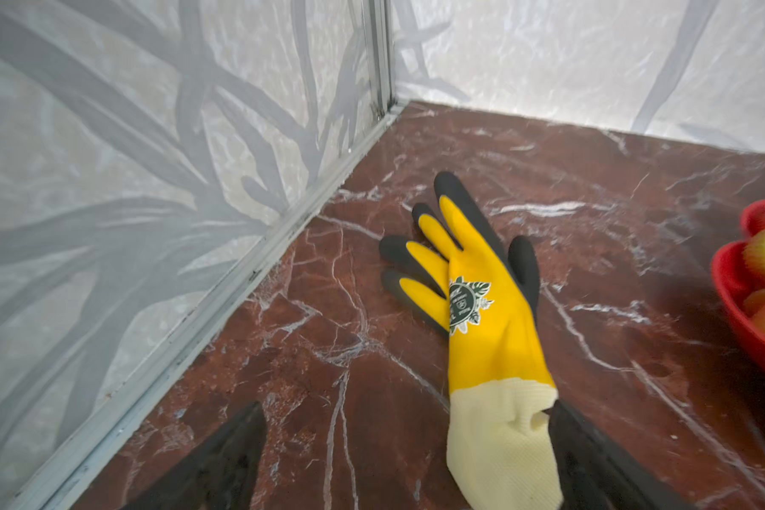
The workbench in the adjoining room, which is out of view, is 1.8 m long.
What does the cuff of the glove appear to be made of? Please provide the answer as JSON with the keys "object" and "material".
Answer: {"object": "glove cuff", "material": "knitted fabric"}
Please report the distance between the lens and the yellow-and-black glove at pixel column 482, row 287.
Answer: 18.6 centimeters.
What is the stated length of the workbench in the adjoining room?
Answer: 1.8 m
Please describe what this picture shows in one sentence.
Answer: A glove with a printed emblem lies on a dark reddish-brown, marble-patterned surface beside patterned pale panels, with part of a red container visible at the right edge.
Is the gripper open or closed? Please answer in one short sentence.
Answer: The gripper appears to be open.
